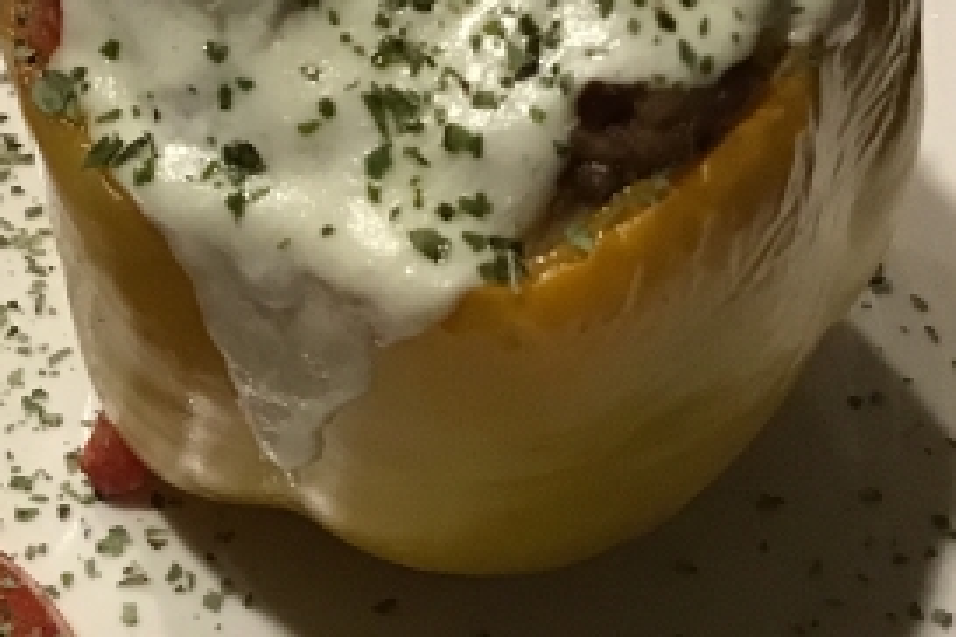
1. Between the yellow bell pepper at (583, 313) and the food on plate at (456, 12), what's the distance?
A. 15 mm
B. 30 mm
B.
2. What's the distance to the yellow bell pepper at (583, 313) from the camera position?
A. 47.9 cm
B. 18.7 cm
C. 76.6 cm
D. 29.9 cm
D.
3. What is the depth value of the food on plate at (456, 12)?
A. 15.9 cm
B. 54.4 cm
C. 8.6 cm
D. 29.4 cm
D.
